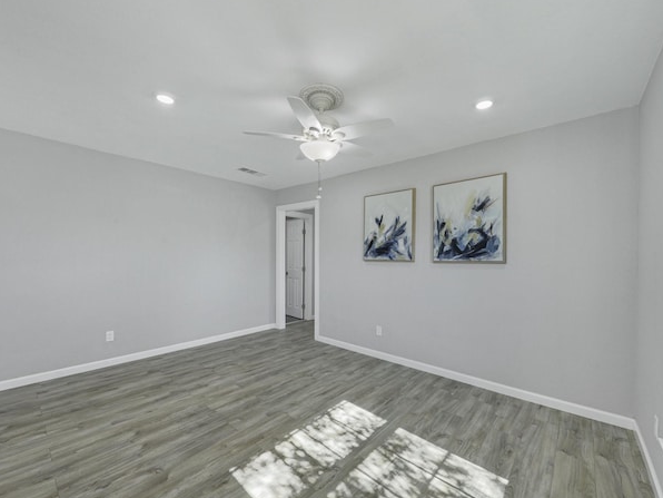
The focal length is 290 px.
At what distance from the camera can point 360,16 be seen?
4.95ft

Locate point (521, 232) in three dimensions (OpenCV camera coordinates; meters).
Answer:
(1.87, -0.16, 2.83)

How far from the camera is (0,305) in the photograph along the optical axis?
118 inches

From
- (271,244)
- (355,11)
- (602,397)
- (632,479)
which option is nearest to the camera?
(355,11)

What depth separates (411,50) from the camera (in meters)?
1.75

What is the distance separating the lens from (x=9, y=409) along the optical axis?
264 centimetres

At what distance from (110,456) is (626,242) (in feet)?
13.9

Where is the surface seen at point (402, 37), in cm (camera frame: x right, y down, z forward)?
(40, -119, 165)

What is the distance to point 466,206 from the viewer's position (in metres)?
3.17

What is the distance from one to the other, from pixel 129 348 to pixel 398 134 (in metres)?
4.23

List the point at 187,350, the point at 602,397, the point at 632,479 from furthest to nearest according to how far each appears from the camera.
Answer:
the point at 187,350, the point at 602,397, the point at 632,479

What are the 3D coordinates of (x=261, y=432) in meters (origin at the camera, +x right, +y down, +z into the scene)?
(-0.54, 1.45, 2.28)

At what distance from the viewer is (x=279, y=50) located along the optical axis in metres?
1.76

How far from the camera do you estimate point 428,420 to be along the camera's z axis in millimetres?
2450

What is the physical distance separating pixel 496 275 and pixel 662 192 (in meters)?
1.46

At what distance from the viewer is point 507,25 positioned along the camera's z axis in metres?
1.55

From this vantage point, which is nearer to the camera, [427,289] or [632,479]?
[632,479]

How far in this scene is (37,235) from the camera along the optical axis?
320cm

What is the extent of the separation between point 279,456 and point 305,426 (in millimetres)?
391

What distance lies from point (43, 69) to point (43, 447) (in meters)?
2.66

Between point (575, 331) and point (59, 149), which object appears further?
point (59, 149)

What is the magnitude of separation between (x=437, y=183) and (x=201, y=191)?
345 cm

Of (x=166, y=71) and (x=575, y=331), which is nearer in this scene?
(x=166, y=71)
